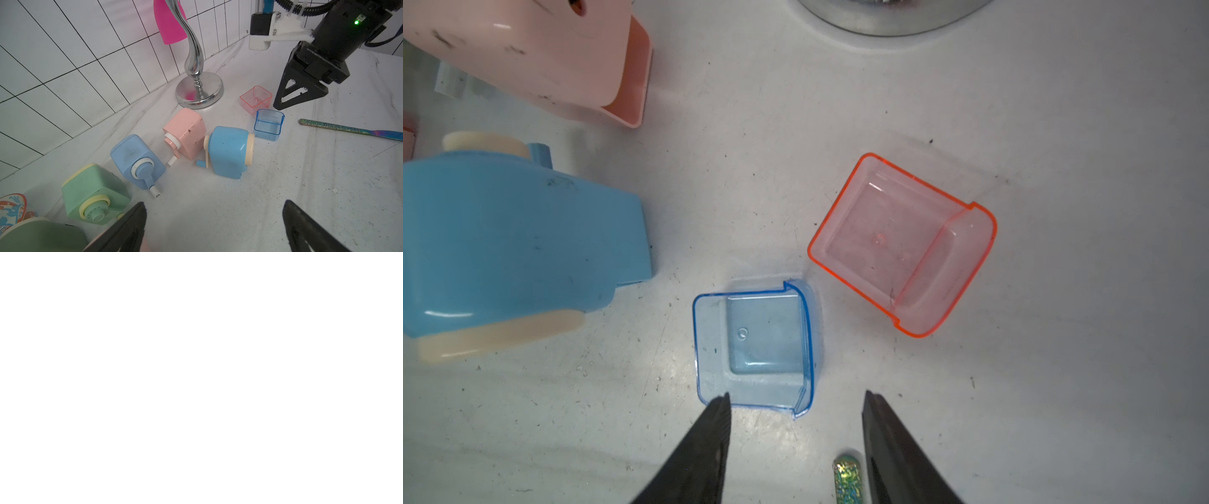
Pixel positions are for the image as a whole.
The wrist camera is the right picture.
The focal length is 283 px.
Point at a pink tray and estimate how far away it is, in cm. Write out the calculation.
Pixel: (900, 244)
Edge pixels: (834, 202), (968, 285)
Size in the image = sqrt((968 - 834)^2 + (285 - 202)^2) = 158 px
Physical size: about 7.9 cm
Distance from the camera = focal length * physical size / size in the image = 283 * 7.9 / 158 = 14.2 cm
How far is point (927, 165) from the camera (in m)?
0.147
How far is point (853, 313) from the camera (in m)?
0.151
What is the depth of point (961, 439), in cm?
14.2
